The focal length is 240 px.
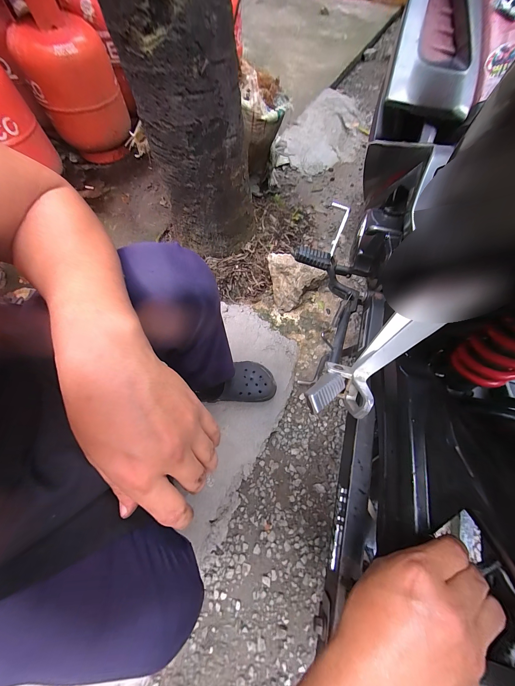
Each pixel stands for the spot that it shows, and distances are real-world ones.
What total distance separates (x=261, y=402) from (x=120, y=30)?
2.684 feet

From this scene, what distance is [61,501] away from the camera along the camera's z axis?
308mm

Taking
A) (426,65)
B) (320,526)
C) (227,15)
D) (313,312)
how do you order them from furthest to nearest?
(313,312), (320,526), (227,15), (426,65)

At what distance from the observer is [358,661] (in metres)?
0.167

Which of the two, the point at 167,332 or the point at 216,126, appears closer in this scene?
the point at 167,332

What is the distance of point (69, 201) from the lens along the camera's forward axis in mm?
239

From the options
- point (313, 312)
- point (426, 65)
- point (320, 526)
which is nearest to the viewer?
point (426, 65)

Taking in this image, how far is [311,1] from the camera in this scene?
5.427ft

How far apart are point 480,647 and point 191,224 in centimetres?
89.3

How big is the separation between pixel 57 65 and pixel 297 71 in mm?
1272

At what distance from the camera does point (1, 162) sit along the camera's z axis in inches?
7.71

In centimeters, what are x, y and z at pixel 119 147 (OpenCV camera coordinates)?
(-58.6, -82.9, 102.2)

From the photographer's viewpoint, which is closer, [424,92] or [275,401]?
[424,92]

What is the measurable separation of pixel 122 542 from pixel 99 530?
35mm

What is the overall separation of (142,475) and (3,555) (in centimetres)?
29.3

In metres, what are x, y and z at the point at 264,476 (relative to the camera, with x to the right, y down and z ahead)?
(0.018, 0.363, 0.655)

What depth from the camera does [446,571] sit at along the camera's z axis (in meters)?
0.183

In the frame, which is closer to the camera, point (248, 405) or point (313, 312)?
point (248, 405)

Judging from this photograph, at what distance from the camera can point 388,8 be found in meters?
1.543

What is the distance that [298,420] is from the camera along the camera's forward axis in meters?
0.719

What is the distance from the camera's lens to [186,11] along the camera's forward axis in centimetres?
39.9

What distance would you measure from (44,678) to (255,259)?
92.2 cm

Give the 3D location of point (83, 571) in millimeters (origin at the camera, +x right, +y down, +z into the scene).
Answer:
(-218, 286, 302)
